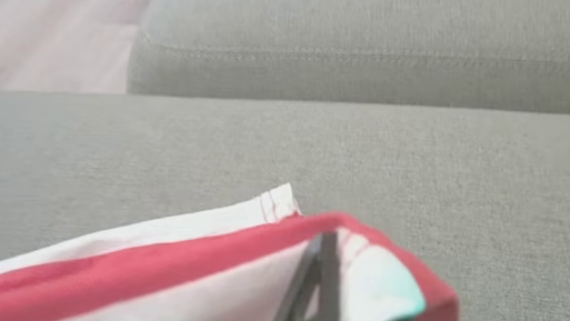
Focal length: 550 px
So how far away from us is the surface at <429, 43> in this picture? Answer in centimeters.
47.3 cm
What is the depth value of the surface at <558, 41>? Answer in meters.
0.456 m
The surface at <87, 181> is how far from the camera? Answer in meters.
0.319 m
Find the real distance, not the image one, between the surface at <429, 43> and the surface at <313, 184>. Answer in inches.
9.3 in
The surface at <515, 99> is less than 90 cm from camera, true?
yes
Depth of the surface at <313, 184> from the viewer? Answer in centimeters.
30.0 cm
